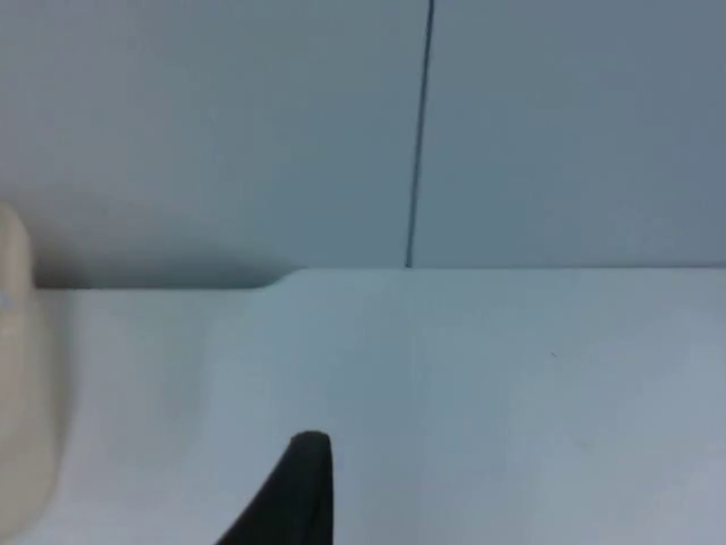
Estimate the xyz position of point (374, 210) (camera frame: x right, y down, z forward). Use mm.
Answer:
(13, -78, 661)

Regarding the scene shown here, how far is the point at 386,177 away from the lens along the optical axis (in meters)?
0.63

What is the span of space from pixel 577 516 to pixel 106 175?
1.626 ft

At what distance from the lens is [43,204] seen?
25.88 inches

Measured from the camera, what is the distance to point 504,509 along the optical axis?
0.55 meters

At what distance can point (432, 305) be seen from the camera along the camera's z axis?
2.284ft

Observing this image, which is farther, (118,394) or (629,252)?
(629,252)

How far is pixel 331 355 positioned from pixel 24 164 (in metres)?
0.33

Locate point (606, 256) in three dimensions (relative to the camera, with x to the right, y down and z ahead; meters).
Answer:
(0.249, -0.037, 0.707)

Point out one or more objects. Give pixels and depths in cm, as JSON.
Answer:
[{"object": "box wall", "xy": [227, 148], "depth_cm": 60.7}]

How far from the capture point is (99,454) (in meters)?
0.59

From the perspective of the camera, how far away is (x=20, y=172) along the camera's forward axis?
628mm

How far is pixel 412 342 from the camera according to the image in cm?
66.5

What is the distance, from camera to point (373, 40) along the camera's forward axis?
52.8 centimetres

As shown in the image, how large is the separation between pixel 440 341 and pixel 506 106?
225mm

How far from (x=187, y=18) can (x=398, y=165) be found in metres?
0.21

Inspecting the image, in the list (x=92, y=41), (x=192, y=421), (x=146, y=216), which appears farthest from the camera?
(x=146, y=216)

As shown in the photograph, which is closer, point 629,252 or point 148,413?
point 148,413
